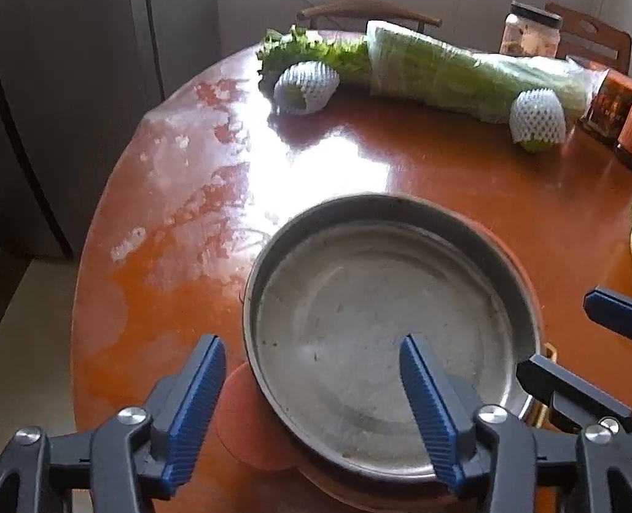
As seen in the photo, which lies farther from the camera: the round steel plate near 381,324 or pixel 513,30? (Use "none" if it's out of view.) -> pixel 513,30
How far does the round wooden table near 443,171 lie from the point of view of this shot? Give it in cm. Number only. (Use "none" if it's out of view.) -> 31.3
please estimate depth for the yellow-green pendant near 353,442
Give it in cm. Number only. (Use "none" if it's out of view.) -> none
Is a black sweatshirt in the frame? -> nope
